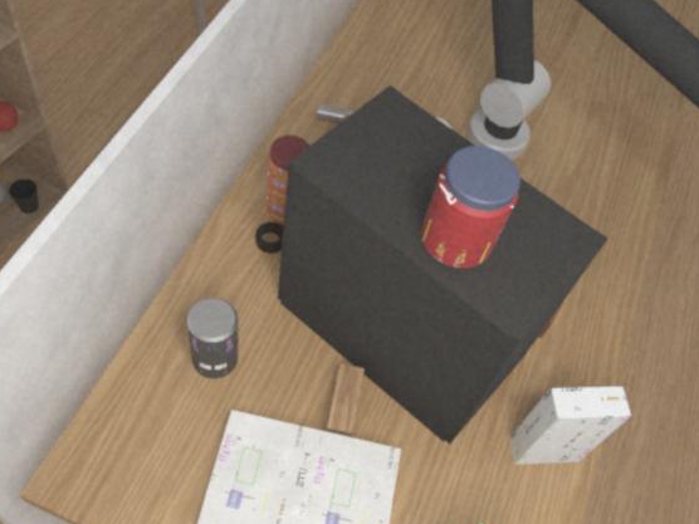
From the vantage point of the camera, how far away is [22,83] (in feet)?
6.381

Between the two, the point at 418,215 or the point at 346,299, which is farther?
the point at 346,299

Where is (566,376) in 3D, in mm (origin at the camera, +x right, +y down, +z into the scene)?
(329, 173, 1150)

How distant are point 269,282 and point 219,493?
1.127ft

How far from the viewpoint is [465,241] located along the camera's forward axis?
0.798 meters

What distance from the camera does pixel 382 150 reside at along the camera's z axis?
927 mm

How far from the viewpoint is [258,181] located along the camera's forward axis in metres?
1.282

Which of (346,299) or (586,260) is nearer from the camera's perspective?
(586,260)

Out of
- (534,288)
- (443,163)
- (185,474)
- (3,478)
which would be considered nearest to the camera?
(534,288)

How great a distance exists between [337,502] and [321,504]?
21mm

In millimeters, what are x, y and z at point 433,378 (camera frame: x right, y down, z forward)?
(108, 150, 975)

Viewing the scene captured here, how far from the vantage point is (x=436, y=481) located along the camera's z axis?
1.035m

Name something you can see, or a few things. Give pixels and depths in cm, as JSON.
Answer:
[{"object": "box", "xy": [568, 424], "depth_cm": 93.9}, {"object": "book", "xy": [301, 493], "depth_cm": 97.1}, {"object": "can", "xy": [214, 337], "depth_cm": 97.9}]

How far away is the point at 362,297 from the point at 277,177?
0.273 m

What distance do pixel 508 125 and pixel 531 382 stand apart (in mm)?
445

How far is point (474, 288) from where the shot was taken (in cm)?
83.3

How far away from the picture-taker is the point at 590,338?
3.910 feet

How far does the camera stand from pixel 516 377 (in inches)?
44.80
